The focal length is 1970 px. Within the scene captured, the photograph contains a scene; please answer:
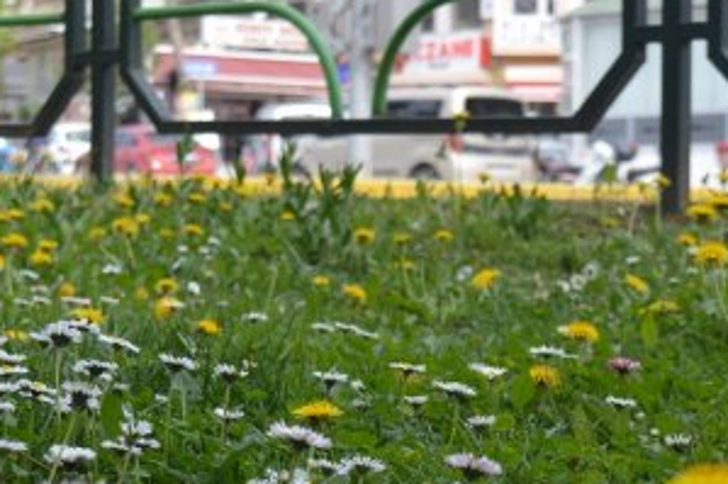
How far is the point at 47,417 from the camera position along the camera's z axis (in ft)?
7.74

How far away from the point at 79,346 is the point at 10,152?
22.4 feet

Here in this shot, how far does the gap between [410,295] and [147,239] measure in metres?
1.18

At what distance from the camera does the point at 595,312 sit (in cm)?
371

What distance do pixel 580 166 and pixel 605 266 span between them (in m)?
23.9

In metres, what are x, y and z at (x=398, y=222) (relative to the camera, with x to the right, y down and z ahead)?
(0.09, -0.05, 5.30)

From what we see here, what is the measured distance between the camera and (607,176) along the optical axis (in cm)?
561

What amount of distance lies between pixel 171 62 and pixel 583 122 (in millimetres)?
33659

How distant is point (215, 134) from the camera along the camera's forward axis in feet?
23.1

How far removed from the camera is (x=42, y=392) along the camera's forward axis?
7.62ft

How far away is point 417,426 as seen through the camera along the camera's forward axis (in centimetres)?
255

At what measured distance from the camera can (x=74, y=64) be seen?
7228 millimetres

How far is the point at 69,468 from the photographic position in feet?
6.74

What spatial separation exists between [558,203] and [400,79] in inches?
1258

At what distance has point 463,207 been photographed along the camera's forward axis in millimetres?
5444

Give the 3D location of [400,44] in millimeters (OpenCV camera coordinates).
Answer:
(121, -654, 6585)

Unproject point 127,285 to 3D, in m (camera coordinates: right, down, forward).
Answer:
(-0.49, 0.09, 4.11)

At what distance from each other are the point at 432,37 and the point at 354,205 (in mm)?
33364
